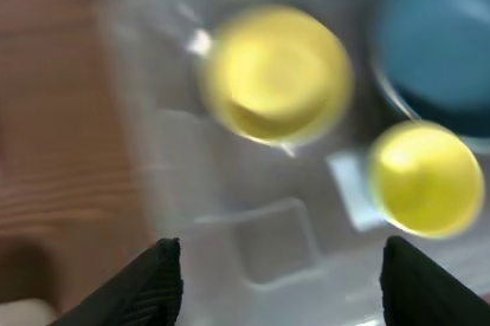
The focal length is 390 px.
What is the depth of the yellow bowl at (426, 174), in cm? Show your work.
Real span: about 8.3 cm
Edges: (426, 122), (426, 236)
Span in pixels = 236 - 122 = 114 px
Distance from the camera = focal length * real span / span in pixels = 390 * 8.3 / 114 = 28.4 cm
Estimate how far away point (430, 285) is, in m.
0.078
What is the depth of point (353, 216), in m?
0.372
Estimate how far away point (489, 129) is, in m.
0.328
